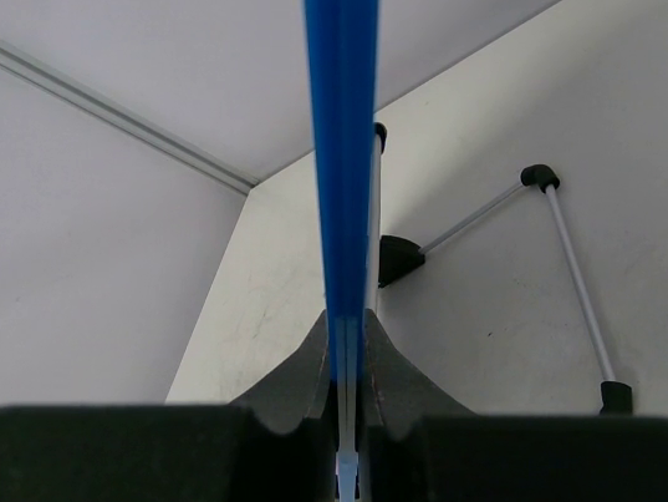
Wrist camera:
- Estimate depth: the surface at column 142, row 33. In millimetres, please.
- 575 mm
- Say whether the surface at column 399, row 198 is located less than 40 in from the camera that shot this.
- yes
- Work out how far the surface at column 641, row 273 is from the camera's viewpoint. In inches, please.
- 8.1 in
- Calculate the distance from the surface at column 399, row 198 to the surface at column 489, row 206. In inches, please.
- 4.4 in
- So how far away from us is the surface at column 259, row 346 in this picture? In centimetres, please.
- 51.8 cm
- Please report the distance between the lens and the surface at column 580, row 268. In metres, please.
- 0.233 m
